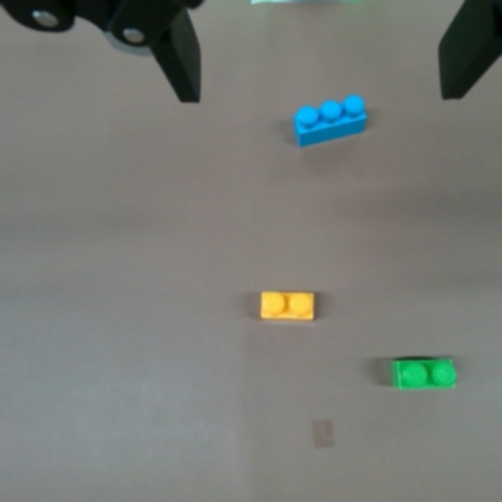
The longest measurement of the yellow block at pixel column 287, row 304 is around 6.3 cm.
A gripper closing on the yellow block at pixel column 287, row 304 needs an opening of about 3.2 cm.
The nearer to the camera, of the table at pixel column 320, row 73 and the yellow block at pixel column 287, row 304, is the yellow block.
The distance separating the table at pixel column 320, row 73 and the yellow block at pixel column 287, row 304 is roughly 35.9 cm.
